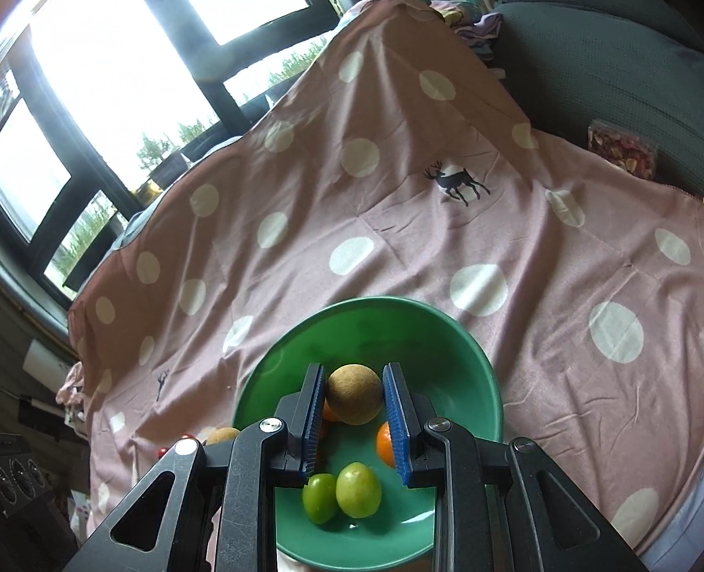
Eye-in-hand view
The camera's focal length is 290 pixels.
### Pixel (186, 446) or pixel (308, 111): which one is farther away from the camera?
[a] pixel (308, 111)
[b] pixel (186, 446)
[a]

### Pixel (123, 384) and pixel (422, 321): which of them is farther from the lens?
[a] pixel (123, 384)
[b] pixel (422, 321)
[a]

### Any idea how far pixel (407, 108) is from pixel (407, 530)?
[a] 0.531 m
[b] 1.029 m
[a]

